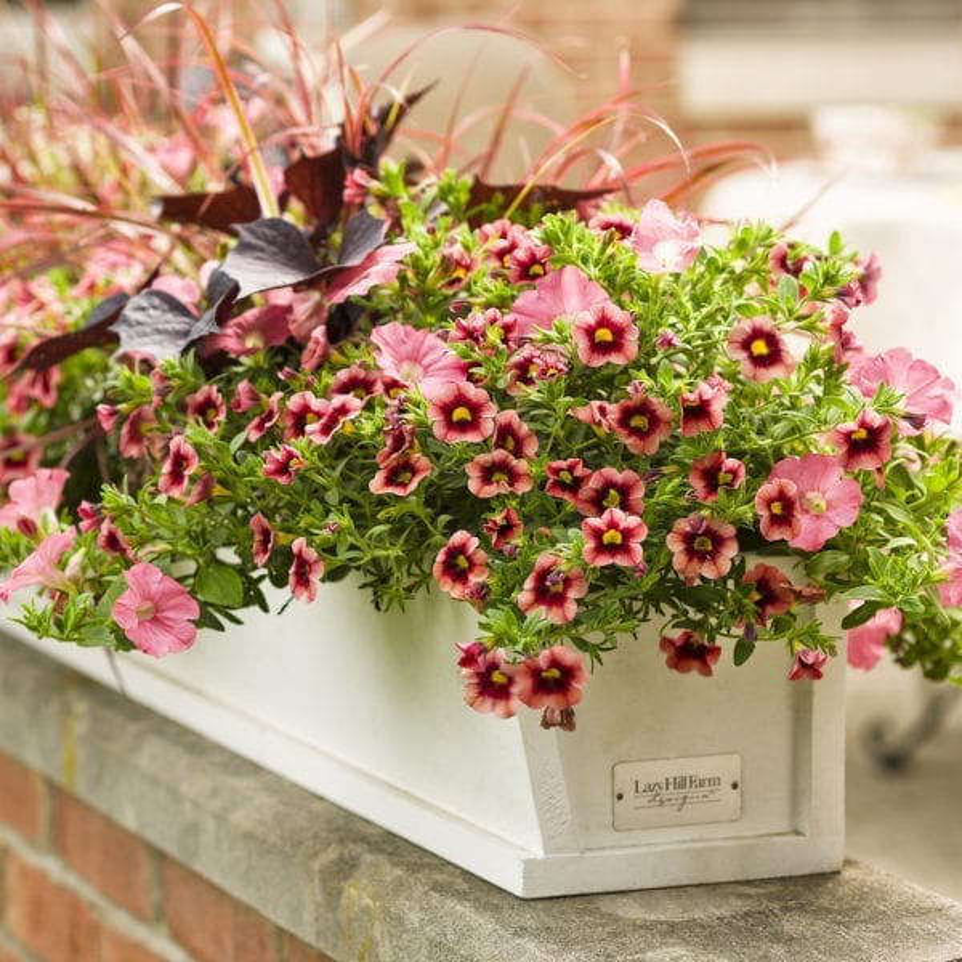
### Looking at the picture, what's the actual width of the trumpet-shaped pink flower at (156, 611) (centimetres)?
Looks like 5.2 cm.

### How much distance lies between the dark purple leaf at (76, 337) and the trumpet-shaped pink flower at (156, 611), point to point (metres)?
About 0.227 m.

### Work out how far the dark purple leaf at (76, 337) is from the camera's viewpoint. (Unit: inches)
I'd estimate 61.2 in.

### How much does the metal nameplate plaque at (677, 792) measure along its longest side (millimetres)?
My estimate is 69 mm.

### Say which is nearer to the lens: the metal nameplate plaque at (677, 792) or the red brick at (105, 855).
It looks like the metal nameplate plaque is nearer.

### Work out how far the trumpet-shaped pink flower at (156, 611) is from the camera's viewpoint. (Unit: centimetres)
Maybe 140.4 cm.

